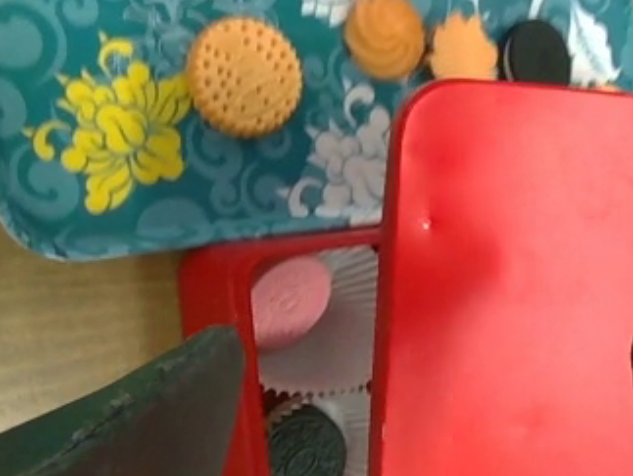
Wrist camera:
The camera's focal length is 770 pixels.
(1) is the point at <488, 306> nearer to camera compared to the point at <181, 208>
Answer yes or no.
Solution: Yes
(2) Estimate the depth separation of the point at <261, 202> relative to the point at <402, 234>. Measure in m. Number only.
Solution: 0.169
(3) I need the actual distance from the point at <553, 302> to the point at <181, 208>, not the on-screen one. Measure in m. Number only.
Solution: 0.185
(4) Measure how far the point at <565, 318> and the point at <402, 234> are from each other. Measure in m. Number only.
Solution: 0.045
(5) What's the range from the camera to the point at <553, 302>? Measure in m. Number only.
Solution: 0.175
